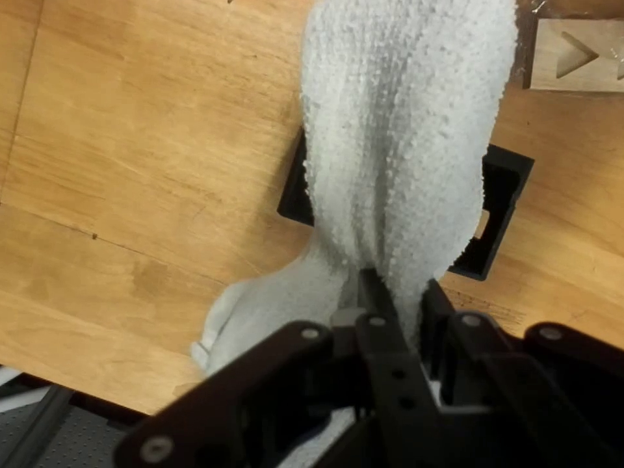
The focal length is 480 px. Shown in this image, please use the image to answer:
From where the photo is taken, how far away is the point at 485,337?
4.73 inches

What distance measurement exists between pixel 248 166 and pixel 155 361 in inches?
7.95

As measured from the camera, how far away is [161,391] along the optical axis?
448mm

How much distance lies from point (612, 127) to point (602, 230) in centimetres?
8.9

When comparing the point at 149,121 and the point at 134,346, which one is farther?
the point at 134,346

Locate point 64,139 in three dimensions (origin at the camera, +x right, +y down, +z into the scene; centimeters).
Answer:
(-21.0, -8.0, 40.5)

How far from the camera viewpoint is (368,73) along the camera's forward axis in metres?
0.147

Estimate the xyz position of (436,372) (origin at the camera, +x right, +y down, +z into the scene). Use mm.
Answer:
(36, 40, 138)

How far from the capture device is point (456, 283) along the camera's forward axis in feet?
1.407

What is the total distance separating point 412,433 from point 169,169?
0.370m

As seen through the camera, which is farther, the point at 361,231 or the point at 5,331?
the point at 5,331

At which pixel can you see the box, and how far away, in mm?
(509, 158), 276 mm

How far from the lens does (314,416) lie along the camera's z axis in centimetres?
12.1

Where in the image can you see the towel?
(406, 117)

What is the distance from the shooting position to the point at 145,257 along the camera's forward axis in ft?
1.392

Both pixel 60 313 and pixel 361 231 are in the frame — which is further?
pixel 60 313

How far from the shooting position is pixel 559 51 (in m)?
0.377

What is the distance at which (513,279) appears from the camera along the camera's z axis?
42.8 centimetres

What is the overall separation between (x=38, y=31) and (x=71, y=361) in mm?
289
